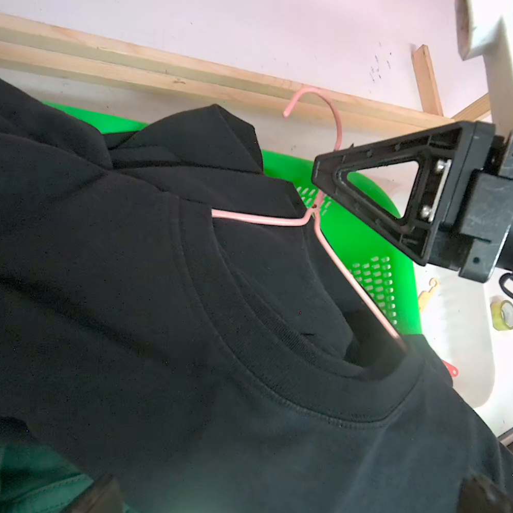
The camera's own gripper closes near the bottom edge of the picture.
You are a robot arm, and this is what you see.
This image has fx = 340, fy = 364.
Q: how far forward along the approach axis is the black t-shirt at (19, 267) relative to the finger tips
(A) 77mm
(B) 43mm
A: (A)
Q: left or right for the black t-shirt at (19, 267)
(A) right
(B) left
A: (B)
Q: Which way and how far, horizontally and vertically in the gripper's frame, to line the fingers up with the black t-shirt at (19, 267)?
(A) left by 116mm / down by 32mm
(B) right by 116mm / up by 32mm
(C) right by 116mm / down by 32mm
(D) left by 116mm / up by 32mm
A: (D)
